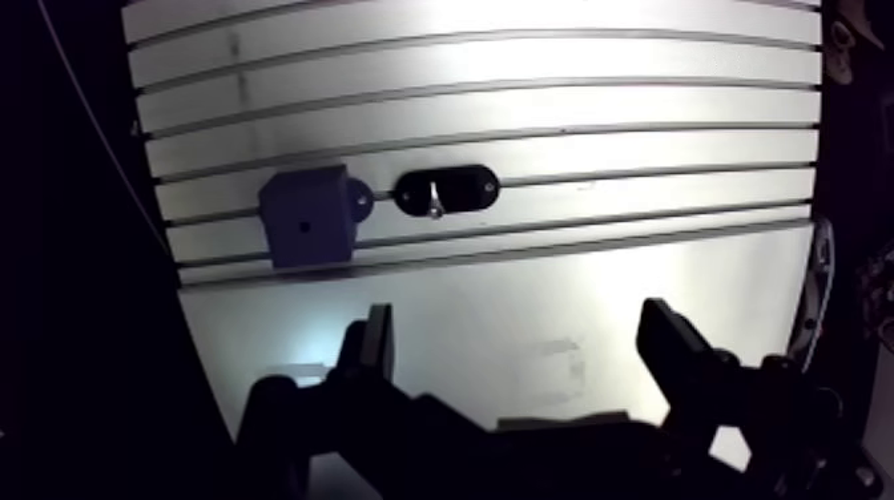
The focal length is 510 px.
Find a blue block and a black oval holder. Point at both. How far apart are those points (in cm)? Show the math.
Blue block: pixel (309, 220), depth ≈ 44.6 cm
Black oval holder: pixel (447, 190), depth ≈ 49.7 cm
Gap in the image plane ≈ 12.8 cm
Depth gap = 49.7 − 44.6 = 5.1 cm
Distance = √(gap in the image plane² + depth gap²) = √(12.8² + 5.1²) = 13.8 cm
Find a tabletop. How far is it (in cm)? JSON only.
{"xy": [532, 81], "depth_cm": 47.8}
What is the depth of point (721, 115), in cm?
48.6
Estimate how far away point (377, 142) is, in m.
0.49
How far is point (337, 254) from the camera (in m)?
0.46
